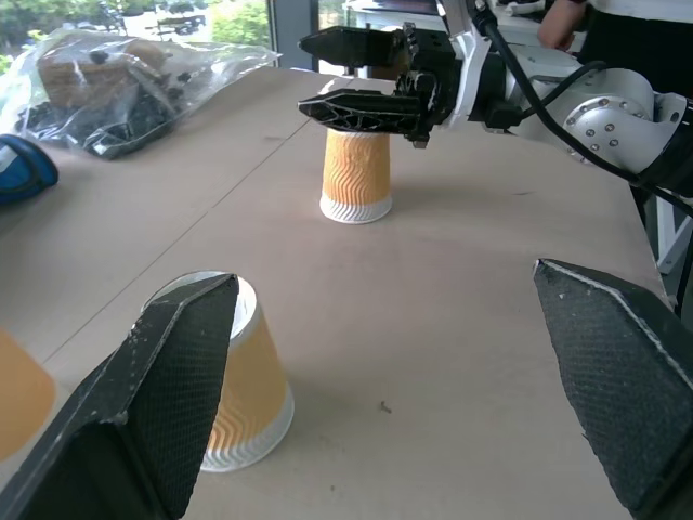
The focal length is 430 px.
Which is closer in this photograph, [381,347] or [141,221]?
[381,347]

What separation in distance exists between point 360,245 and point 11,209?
0.34m

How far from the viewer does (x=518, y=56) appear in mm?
278

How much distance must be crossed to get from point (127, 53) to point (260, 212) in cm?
30.1

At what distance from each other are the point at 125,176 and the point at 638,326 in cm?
49.4

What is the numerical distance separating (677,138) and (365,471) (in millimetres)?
280

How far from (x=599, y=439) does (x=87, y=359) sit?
0.963 feet

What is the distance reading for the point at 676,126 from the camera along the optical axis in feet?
0.87

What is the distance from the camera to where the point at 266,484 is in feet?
0.71

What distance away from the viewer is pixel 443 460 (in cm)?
22.8

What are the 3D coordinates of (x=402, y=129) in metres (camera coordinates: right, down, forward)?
(0.039, -0.095, 0.302)

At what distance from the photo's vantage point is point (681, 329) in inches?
2.62

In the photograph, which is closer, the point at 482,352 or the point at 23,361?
the point at 23,361

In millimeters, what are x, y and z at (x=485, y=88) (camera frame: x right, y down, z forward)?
(92, -115, 279)

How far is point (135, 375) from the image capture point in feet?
0.20

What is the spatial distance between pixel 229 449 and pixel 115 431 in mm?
172

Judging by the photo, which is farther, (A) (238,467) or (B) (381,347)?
(B) (381,347)

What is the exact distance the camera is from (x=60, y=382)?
0.26 meters

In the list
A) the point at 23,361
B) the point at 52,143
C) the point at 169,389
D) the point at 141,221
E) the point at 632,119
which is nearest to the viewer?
the point at 169,389

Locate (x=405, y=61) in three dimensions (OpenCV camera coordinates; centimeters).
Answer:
(4.3, -14.6, 30.6)

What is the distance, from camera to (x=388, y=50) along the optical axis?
329mm

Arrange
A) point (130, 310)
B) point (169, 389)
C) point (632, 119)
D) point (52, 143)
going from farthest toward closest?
point (52, 143), point (130, 310), point (632, 119), point (169, 389)

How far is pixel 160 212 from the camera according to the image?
15.85 inches
